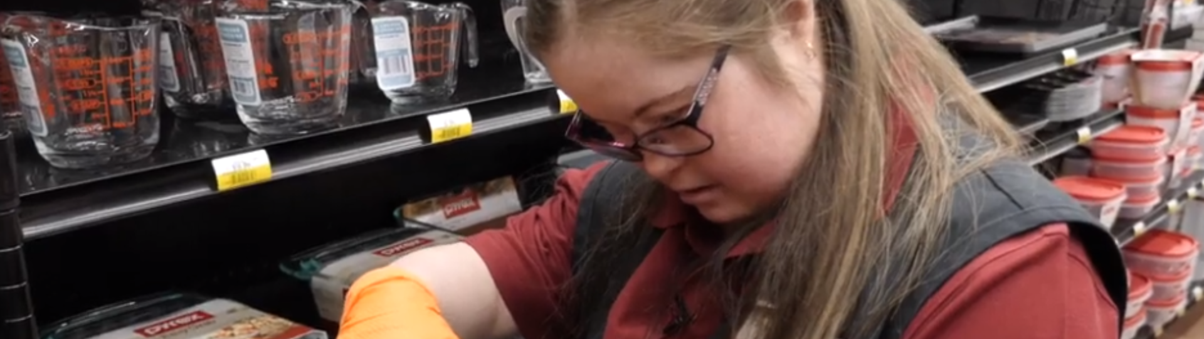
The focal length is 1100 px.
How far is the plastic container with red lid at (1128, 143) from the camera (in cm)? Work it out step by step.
Edge pixels: (1090, 140), (1166, 145)
True span ≈ 20.3 cm
Span in the image = √((1166 - 1090)² + (145 - 140)²) = 76 px
Depth = focal length · true span / span in the image = 1100 · 20.3 / 76 = 293.8 cm
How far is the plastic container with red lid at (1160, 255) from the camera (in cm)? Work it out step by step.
Edge pixels: (1122, 249), (1198, 253)
True span ≈ 22.3 cm
Span in the image = √((1198 - 1122)² + (253 - 249)²) = 76 px
Depth = focal length · true span / span in the image = 1100 · 22.3 / 76 = 322.8 cm
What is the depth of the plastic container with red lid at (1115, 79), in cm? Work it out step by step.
Edge pixels: (1114, 52), (1111, 103)
True span ≈ 14.0 cm
Span in the image = √((1114 - 1111)² + (103 - 52)²) = 51 px
Depth = focal length · true span / span in the image = 1100 · 14.0 / 51 = 302.0 cm
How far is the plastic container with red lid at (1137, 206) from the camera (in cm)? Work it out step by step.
Edge pixels: (1120, 208), (1159, 201)
True span ≈ 11.1 cm
Span in the image = √((1159 - 1120)² + (208 - 201)²) = 40 px
Depth = focal length · true span / span in the image = 1100 · 11.1 / 40 = 305.2 cm
